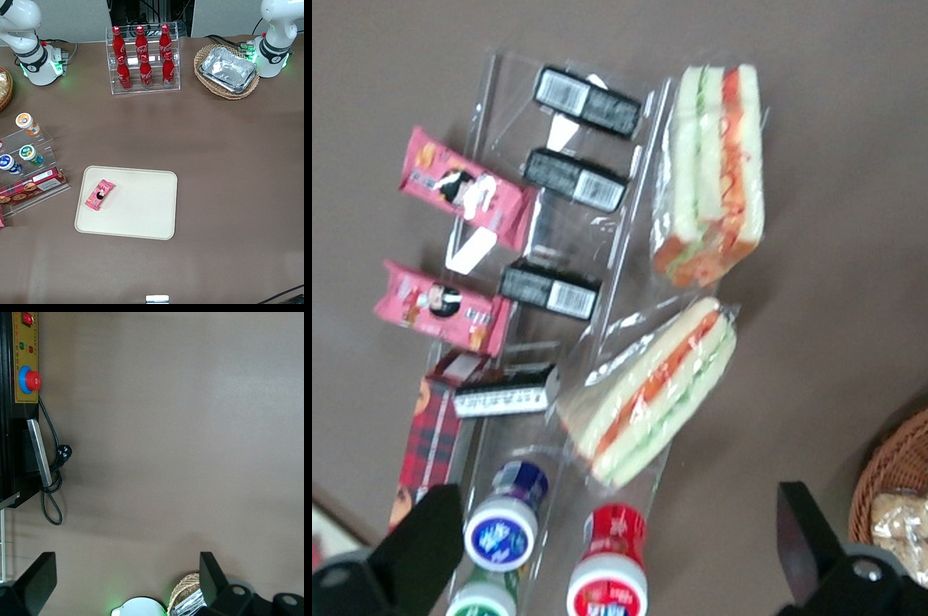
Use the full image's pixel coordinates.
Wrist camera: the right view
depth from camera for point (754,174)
11.8 inches

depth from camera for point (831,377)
21.9 inches

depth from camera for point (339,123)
21.0 inches

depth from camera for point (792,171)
20.1 inches

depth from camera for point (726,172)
11.8 inches

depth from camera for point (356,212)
21.7 inches

